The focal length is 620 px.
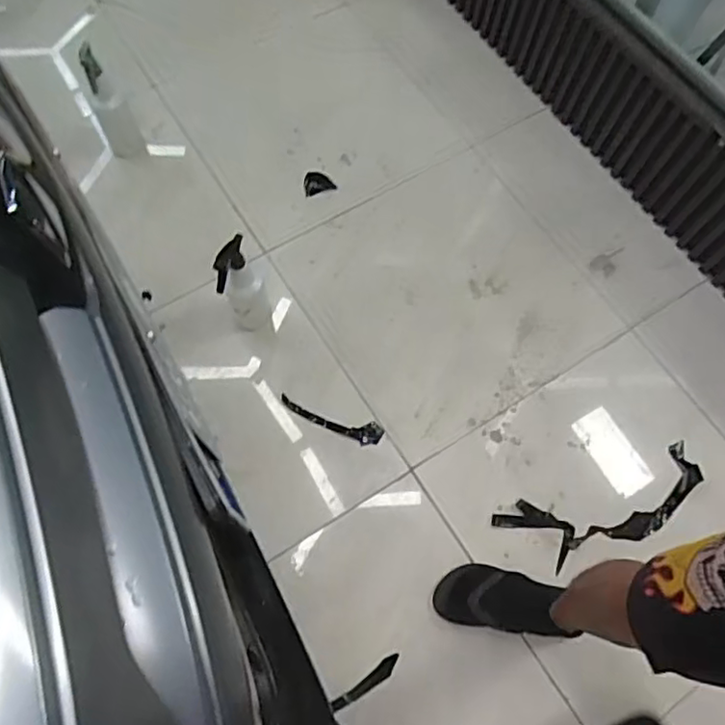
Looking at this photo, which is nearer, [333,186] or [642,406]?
[642,406]

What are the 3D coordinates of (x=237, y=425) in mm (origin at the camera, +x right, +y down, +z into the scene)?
(-256, 128, 1272)

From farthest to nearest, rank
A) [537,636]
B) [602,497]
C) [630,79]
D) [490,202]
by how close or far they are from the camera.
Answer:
[490,202] → [630,79] → [602,497] → [537,636]

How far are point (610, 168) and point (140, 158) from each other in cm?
116.3

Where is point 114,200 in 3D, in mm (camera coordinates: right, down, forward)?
(-622, -405, 1538)

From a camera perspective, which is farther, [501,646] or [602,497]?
[602,497]

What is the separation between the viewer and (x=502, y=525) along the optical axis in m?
1.23

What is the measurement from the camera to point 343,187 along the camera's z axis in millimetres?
1516

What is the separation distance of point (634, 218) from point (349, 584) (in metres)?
1.07

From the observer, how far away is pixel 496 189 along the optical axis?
5.259 ft

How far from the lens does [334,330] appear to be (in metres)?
1.37

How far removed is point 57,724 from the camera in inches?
10.41

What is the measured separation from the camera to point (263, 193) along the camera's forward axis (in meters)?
1.54

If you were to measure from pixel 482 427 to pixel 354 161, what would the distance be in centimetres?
71.9

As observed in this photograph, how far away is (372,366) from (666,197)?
0.80 m

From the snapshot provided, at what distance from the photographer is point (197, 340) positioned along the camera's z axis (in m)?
1.33

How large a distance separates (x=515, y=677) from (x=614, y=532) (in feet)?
1.10

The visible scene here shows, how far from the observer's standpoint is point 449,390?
1.34 meters

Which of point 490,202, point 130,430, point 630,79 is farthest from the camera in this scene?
point 490,202

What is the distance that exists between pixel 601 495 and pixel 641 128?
839 millimetres

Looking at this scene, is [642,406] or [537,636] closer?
[537,636]

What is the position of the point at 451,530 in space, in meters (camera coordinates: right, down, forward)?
(0.172, 0.328, 1.227)

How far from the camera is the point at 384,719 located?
109.9 centimetres
